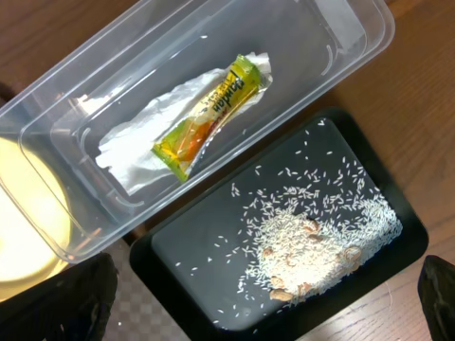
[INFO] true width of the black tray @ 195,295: 21 centimeters.
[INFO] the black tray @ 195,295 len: 30 centimeters.
